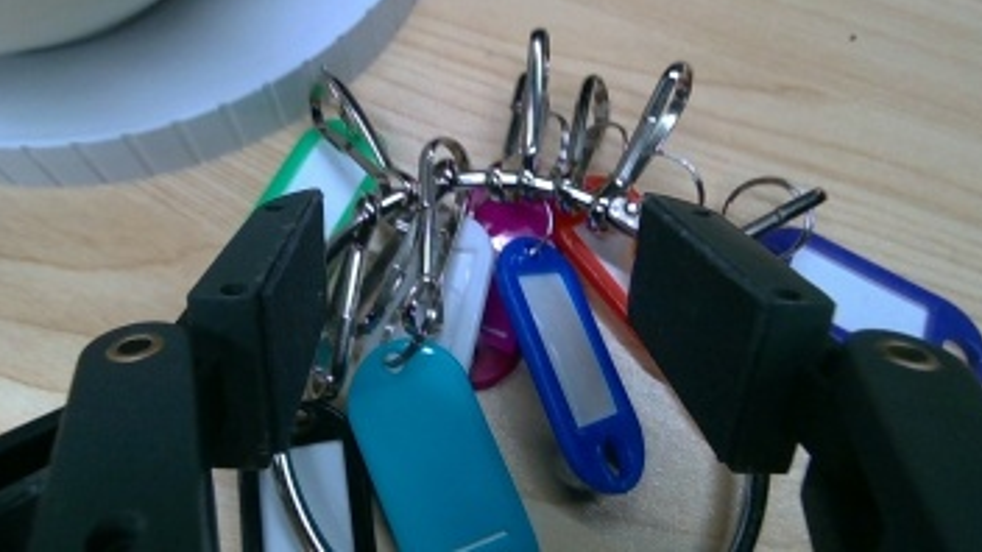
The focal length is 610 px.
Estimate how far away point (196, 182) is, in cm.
13.5
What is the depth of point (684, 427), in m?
0.11
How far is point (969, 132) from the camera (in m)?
0.14
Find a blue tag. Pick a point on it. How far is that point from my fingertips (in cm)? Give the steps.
Where the fingertips would meet: pixel (478, 263), depth ~ 11.2 cm
Blue tag: pixel (439, 472), depth ~ 9.9 cm
Forward = object depth - fingertip depth = 9.9 - 11.2 = -1.3 cm
Right of the fingertips ~ -0.7 cm
Down from the fingertips ~ 3.3 cm
Distance = sqrt(forward**2 + right**2 + down**2) = sqrt((-1.3)**2 + (-0.7)**2 + 3.3**2) = 3.6 cm
